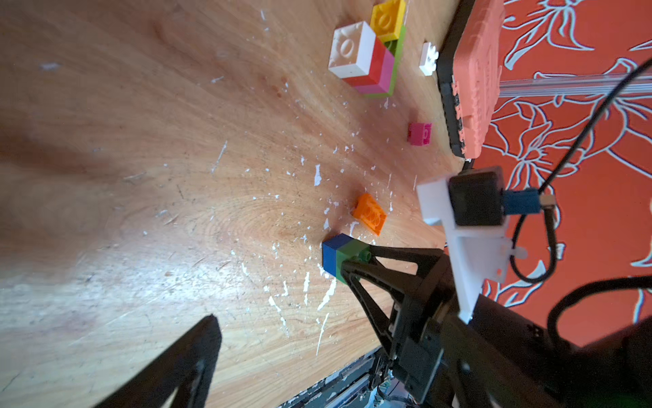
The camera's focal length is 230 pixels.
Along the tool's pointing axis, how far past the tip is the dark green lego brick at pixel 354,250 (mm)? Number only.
126
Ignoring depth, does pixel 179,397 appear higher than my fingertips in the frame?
no
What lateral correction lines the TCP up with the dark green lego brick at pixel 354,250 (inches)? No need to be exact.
right 1
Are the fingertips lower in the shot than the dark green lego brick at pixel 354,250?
yes
